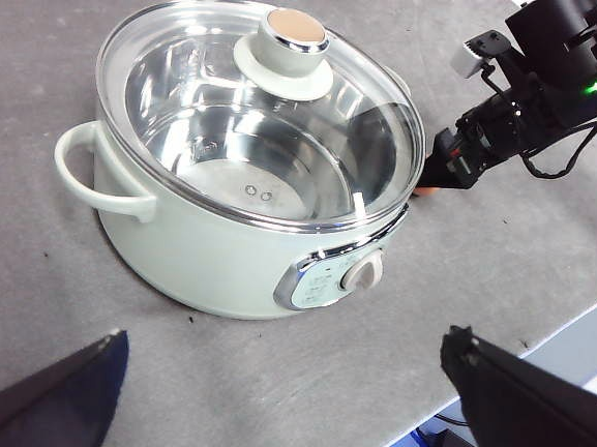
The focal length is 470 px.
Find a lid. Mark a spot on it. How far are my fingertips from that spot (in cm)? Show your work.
Where the fingertips would meet: at (287, 343), depth ≈ 13.3 cm
Lid: at (246, 106), depth ≈ 43.5 cm
Ahead = object depth − fingertip depth = 43.5 − 13.3 = 30.2 cm
Right of the fingertips ≈ -3.8 cm
Down from the fingertips ≈ -15.9 cm
Distance = √(ahead² + right² + down²) = √(30.2² + (-3.8)² + (-15.9)²) = 34.3 cm
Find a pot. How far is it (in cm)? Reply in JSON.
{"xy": [258, 149], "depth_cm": 46.6}
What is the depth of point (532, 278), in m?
0.515
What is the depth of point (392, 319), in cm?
43.1
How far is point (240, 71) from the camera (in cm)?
30.4
